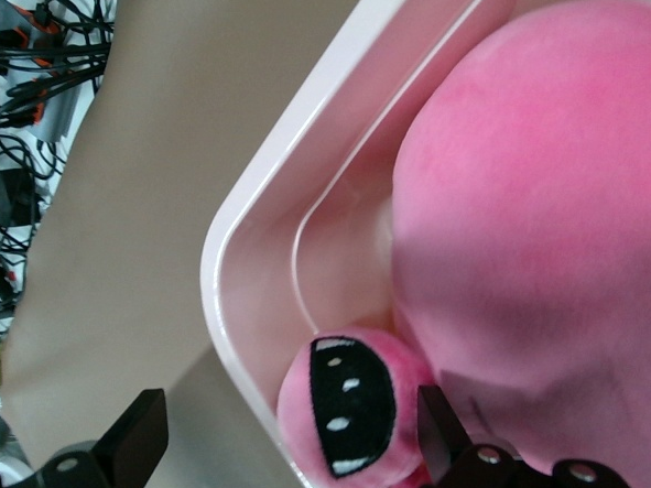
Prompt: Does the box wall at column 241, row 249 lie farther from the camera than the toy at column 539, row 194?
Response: Yes

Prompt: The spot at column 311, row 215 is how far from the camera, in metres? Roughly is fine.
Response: About 0.20 m

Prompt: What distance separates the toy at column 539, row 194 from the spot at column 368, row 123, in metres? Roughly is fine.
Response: About 0.07 m

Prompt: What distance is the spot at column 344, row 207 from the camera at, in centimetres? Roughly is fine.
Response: About 23 cm

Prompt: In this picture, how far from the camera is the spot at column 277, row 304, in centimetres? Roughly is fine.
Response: About 21 cm

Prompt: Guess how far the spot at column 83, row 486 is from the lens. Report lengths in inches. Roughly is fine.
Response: About 4 in

